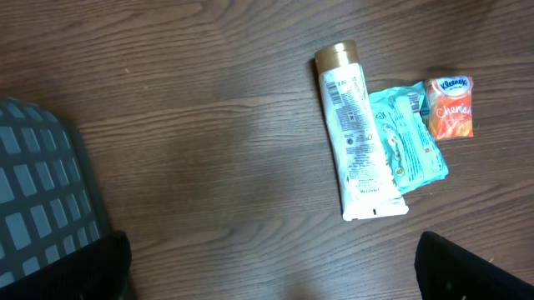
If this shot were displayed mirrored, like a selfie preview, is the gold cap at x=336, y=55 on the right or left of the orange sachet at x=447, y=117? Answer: right
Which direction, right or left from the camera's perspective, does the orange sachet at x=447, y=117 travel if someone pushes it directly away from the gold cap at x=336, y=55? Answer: right
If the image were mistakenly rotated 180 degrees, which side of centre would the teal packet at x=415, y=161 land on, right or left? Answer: left
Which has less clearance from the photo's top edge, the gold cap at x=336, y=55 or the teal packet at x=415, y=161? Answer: the gold cap
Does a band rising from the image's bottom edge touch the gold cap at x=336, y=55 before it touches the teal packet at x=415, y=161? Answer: no
